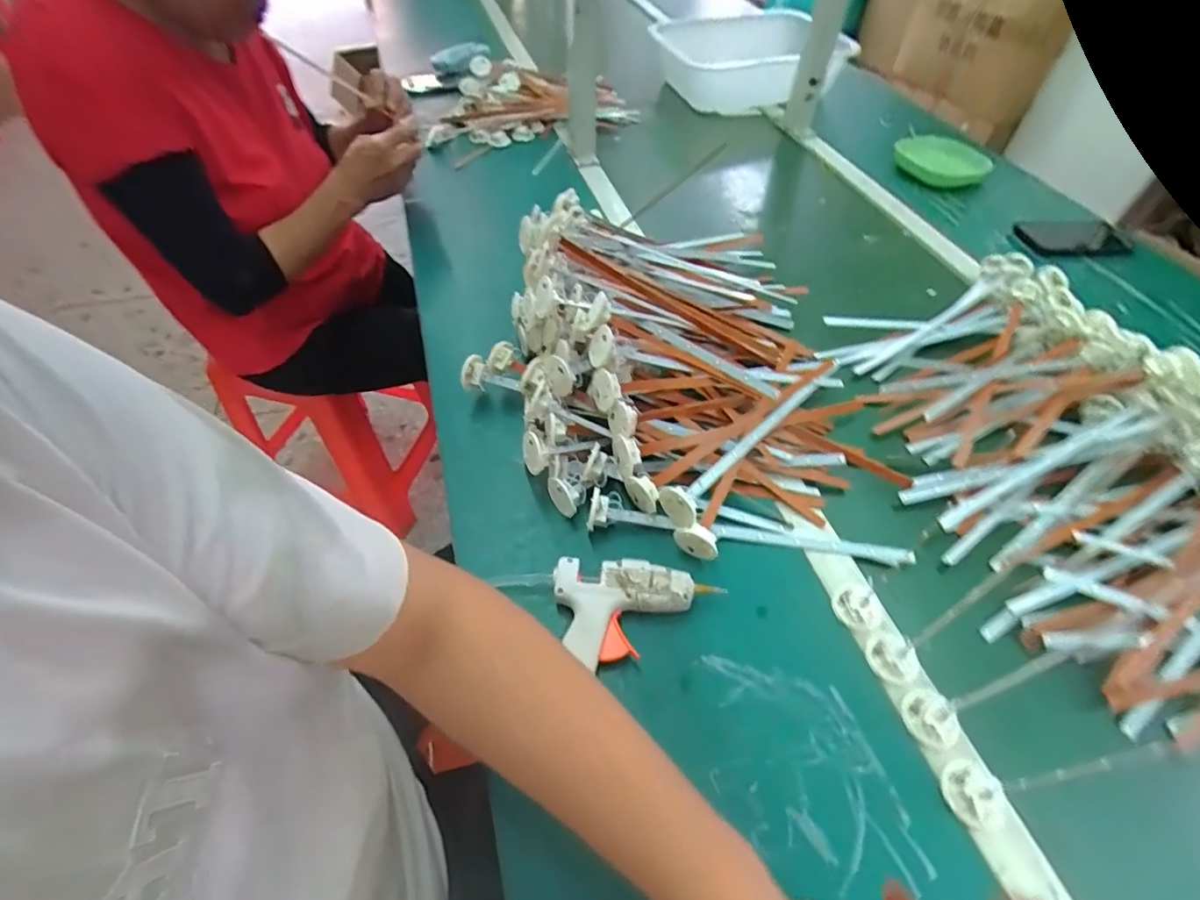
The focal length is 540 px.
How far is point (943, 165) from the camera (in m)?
0.974
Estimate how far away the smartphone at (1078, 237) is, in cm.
86.6
